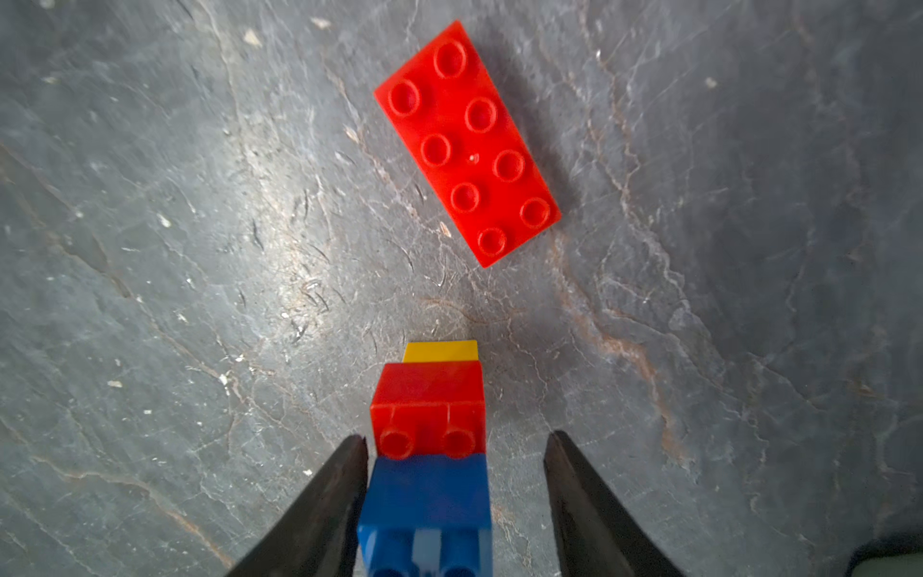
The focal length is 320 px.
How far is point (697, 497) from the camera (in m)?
0.176
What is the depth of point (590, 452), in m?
0.166
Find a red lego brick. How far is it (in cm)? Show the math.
Location: (440, 101)
Edges: (424, 173), (511, 119)
Apparent size = √((511 − 424)² + (173 − 119)²) = 102 px
Actual size ≈ 3.1 cm
Depth = focal length × actual size / apparent size = 320 × 3.1 / 102 = 9.7 cm
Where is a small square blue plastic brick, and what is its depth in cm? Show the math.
Location: (424, 520)
Edges: (360, 518), (489, 515)
Apparent size = √((489 − 360)² + (518 − 515)²) = 129 px
Actual size ≈ 3.1 cm
Depth = focal length × actual size / apparent size = 320 × 3.1 / 129 = 7.7 cm
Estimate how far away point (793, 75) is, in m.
0.110
